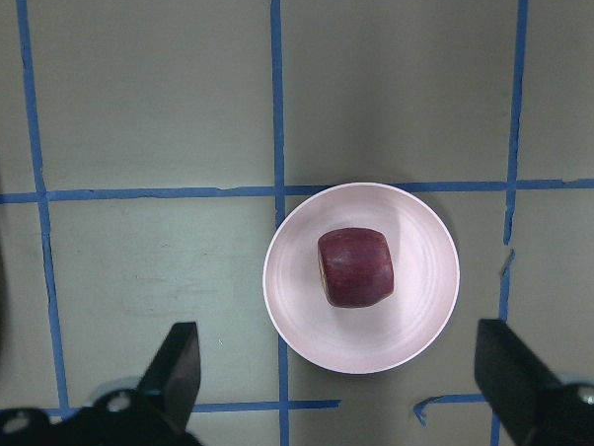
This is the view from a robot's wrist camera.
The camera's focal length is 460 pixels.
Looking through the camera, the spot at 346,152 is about 47 centimetres away.
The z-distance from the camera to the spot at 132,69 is 45 centimetres.
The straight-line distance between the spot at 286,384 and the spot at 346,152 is 26 centimetres.
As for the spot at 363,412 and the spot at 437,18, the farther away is the spot at 363,412.
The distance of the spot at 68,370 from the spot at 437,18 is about 53 centimetres.
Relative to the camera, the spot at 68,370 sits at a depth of 50 centimetres.
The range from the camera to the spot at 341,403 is 51 centimetres.
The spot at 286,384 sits 51 centimetres from the camera.
